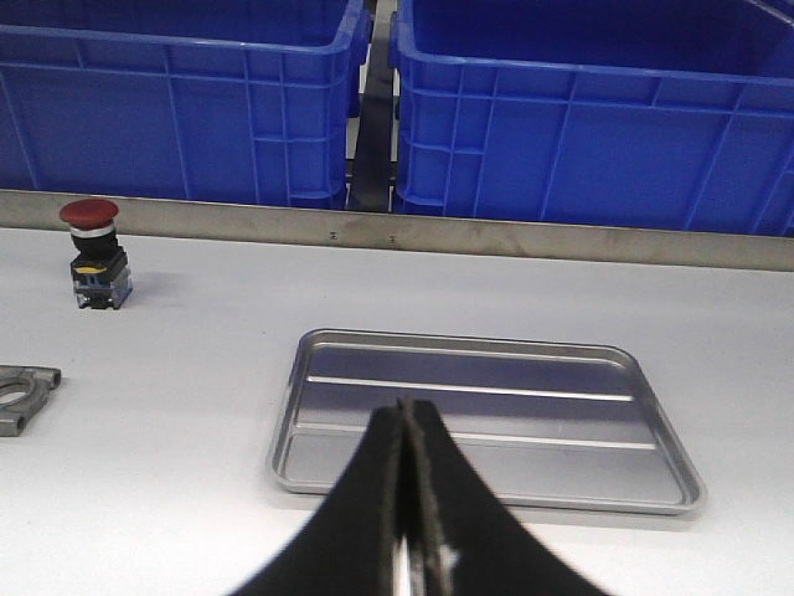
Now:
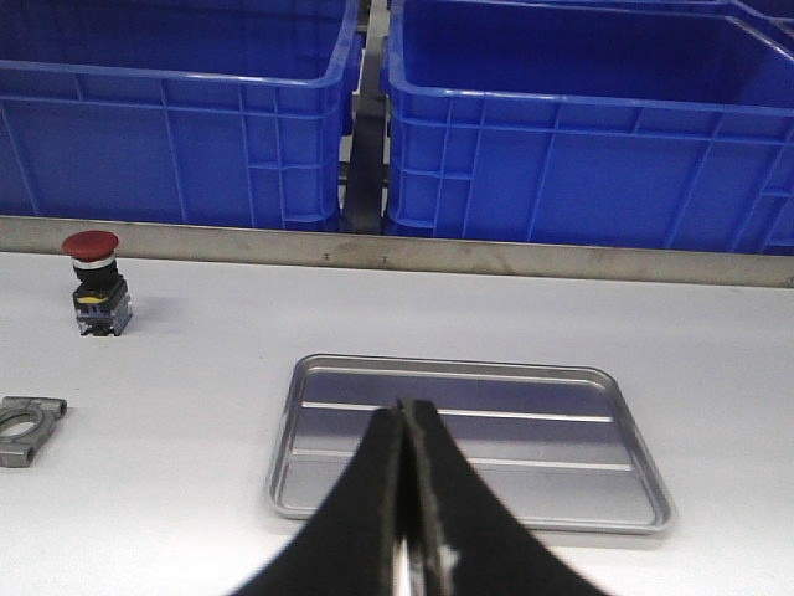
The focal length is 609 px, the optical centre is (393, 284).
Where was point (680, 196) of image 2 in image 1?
[700, 174]
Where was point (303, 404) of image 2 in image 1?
[308, 378]
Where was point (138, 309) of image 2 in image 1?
[138, 284]
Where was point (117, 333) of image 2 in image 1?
[116, 306]
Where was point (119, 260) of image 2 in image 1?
[119, 235]
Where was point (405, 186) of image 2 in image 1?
[414, 162]
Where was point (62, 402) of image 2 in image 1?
[56, 372]
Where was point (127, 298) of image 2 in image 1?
[127, 271]
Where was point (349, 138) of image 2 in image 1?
[356, 119]
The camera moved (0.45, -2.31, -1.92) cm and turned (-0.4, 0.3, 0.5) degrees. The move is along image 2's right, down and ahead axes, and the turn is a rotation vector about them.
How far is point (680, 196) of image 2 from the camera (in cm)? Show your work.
In image 1: (700, 174)
Lens distortion: small
Without the rotation = (700, 174) rotated by (0.4, -0.3, -0.5) degrees = (695, 167)
Shift in y = 167 - 196 = -29 px
Pixels from centre = 167 - 284 = -117 px
Depth = (focal length * move down - pixels from centre * move ahead) / shift = (609 * (-2.31) - (-117) * (-1.92)) / (-29) = (-1406.79 - 224.64) / (-29) = -1631.43 / (-29) = 56.3 cm
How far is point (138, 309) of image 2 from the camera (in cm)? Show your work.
In image 1: (138, 284)
Lens distortion: small
Without the rotation = (138, 284) rotated by (0.4, -0.3, -0.5) degrees = (134, 282)
Shift in y = 282 - 309 = -27 px
Pixels from centre = 282 - 284 = -2 px
Depth = (focal length * move down - pixels from centre * move ahead) / shift = (609 * (-2.31) - (-2) * (-1.92)) / (-27) = (-1406.79 - 3.84) / (-27) = -1410.63 / (-27) = 52.2 cm
